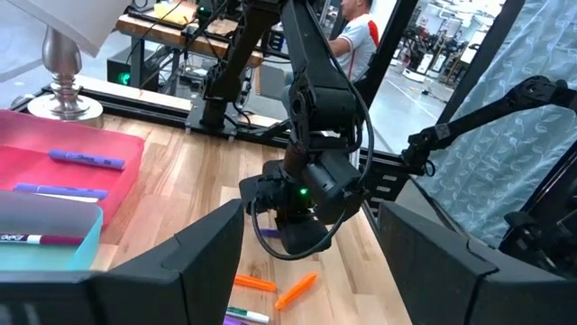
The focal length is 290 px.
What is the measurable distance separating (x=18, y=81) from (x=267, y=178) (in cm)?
288.5

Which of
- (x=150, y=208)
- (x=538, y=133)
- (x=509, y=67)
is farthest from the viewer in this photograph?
(x=509, y=67)

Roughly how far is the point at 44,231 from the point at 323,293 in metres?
0.39

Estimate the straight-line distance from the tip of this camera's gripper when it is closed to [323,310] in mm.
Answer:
365

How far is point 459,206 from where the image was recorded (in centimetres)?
230.5

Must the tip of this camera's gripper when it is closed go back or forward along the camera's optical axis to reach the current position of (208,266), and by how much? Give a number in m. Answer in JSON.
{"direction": "back", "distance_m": 0.040}

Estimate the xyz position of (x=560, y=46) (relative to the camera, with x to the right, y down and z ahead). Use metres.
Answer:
(1.605, -0.703, 1.723)

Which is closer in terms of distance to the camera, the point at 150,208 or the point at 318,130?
the point at 318,130

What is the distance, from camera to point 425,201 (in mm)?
2543

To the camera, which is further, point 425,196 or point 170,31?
point 425,196

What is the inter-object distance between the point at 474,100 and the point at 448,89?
2924 mm

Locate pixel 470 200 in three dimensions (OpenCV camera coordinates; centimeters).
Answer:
(138.1, 27.5, 222.7)

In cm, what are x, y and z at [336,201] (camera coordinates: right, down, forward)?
(5.2, 4.1, 32.6)

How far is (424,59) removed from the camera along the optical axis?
4.90 metres

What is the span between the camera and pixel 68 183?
0.47 m

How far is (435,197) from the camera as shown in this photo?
2.53m

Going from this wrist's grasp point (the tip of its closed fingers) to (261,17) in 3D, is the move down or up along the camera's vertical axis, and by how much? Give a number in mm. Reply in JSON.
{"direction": "up", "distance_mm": 273}

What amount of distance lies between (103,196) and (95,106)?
0.28 metres

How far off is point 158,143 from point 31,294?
26.35 inches

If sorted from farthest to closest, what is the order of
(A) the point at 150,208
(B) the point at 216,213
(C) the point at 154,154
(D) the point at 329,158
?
(C) the point at 154,154, (A) the point at 150,208, (D) the point at 329,158, (B) the point at 216,213

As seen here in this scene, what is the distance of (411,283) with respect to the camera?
0.08 metres

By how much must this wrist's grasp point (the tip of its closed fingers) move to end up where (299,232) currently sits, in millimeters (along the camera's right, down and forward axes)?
(3, 76, 302)

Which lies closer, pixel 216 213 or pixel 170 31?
pixel 216 213

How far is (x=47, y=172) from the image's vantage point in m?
0.48

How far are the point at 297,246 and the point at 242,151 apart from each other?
1.253ft

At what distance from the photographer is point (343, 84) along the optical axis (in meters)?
0.36

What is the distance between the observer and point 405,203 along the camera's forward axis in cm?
242.2
